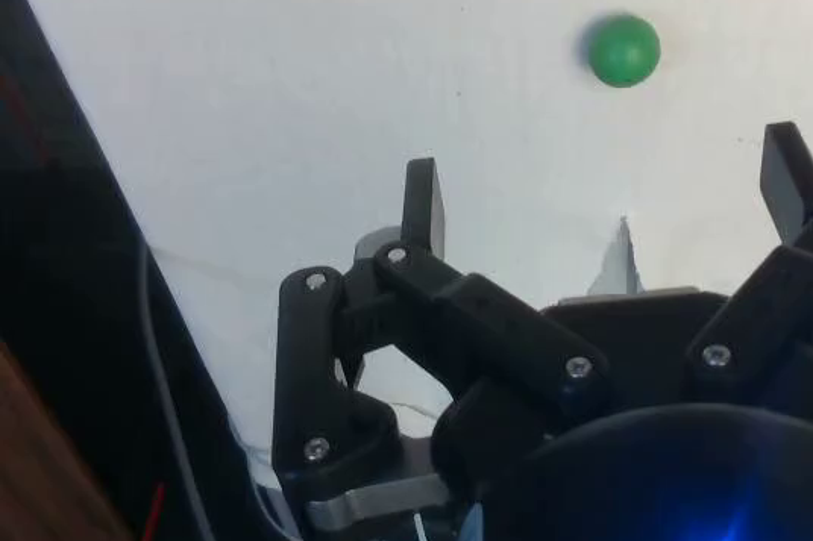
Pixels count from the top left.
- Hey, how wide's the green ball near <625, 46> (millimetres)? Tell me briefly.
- Close to 43 mm.
